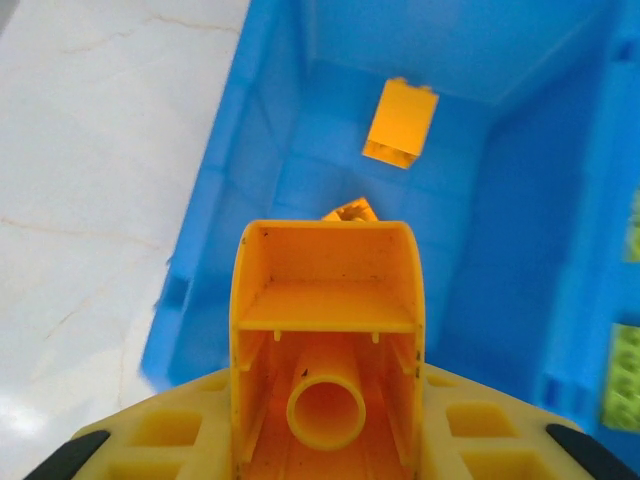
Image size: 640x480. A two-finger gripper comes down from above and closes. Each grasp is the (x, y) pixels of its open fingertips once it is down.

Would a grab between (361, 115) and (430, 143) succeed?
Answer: Yes

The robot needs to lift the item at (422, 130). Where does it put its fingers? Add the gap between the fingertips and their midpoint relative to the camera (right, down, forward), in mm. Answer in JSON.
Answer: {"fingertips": [[356, 114], [436, 142]], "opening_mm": 54, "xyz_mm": [49, -71, 252]}

